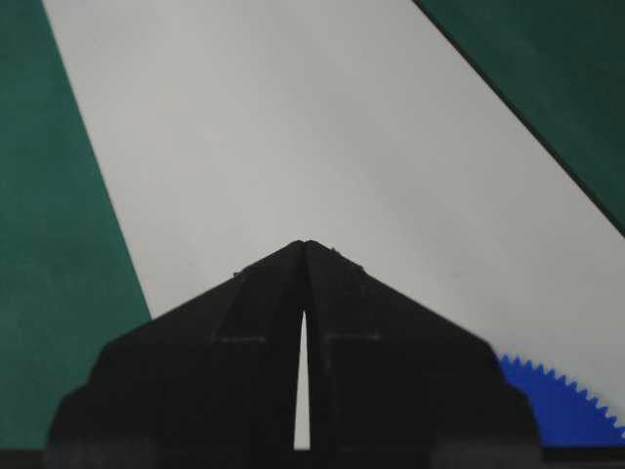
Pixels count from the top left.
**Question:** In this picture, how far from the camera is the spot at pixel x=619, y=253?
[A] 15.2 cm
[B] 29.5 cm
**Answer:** [B] 29.5 cm

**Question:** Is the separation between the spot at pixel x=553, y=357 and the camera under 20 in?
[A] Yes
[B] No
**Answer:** [A] Yes

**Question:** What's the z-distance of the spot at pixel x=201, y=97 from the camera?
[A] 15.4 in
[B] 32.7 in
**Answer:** [A] 15.4 in

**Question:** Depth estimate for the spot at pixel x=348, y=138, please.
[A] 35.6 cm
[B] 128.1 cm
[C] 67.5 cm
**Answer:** [A] 35.6 cm

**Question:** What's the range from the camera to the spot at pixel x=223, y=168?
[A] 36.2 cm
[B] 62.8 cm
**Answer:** [A] 36.2 cm

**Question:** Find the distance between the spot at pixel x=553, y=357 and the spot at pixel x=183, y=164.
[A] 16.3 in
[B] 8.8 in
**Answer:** [B] 8.8 in

